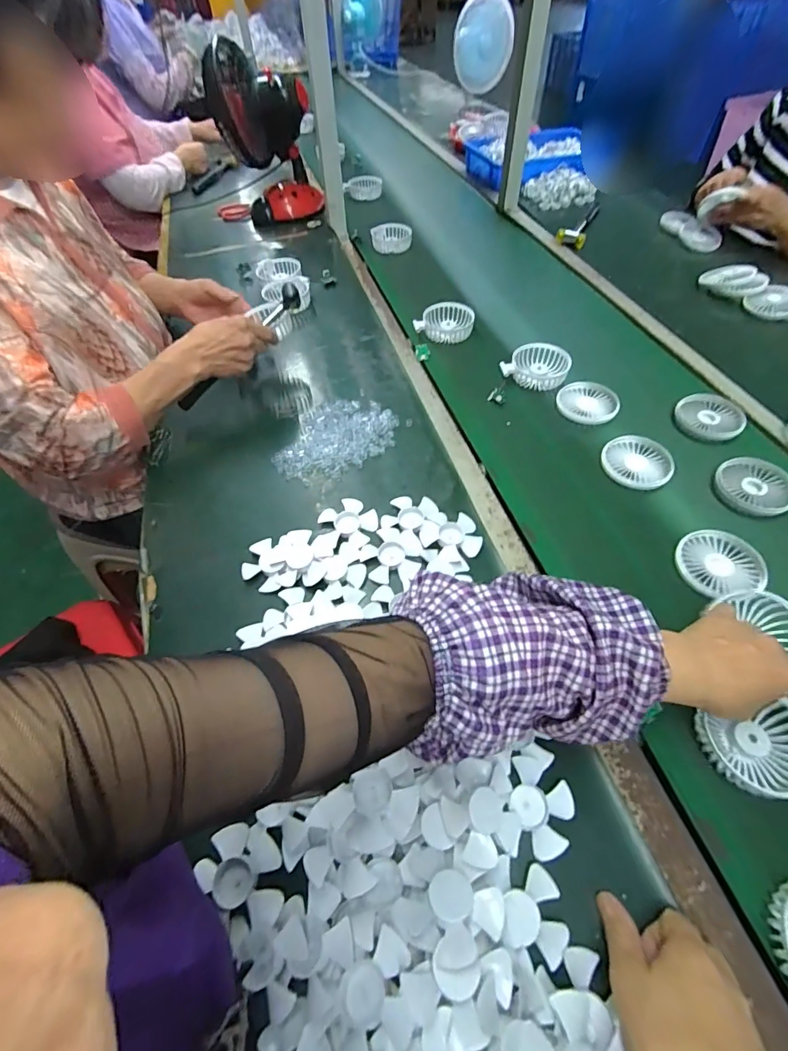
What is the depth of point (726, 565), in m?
0.491
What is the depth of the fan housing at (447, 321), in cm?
78.8
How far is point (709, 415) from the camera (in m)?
0.637
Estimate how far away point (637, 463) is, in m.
0.588
